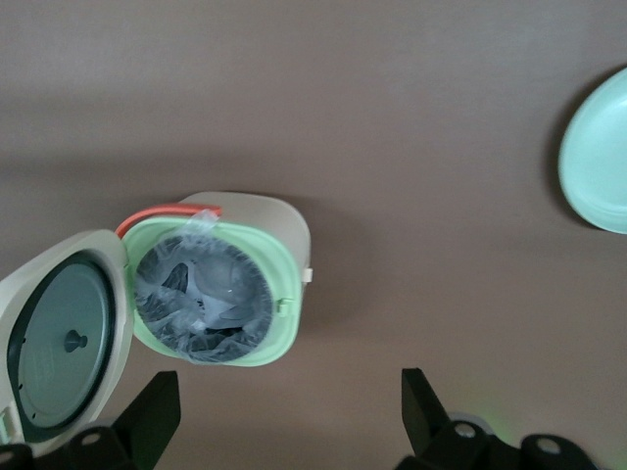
> Locate a cooker and estimate the distance from the camera (cm). Answer "skip" if you can't see it.
[284, 230], 39.8 cm
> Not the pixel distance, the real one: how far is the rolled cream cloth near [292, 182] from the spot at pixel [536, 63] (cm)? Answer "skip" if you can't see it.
skip
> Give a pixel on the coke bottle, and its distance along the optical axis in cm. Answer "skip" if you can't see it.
skip
